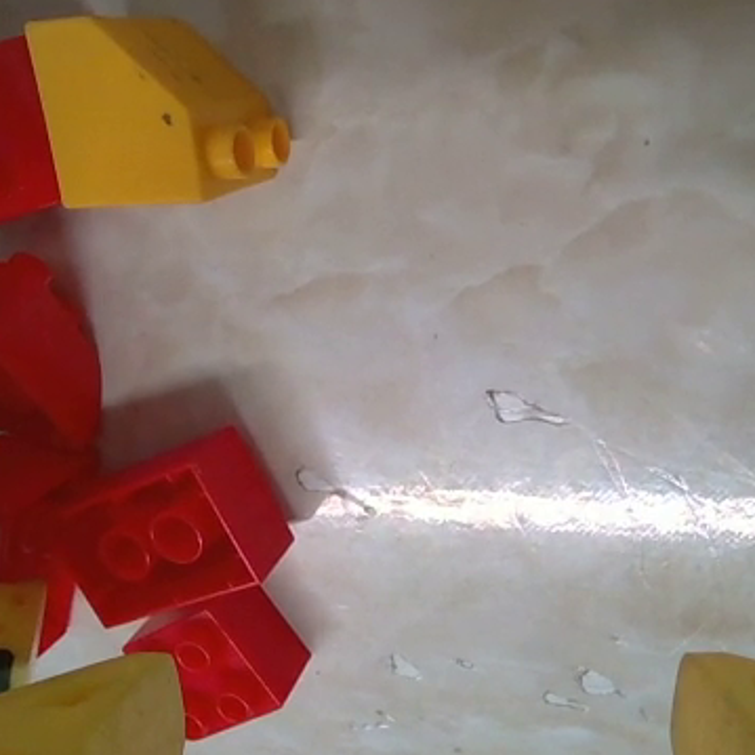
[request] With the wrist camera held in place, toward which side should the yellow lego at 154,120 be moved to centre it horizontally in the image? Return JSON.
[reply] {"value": "right"}
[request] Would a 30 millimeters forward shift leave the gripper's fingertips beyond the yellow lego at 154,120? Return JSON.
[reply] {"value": false}
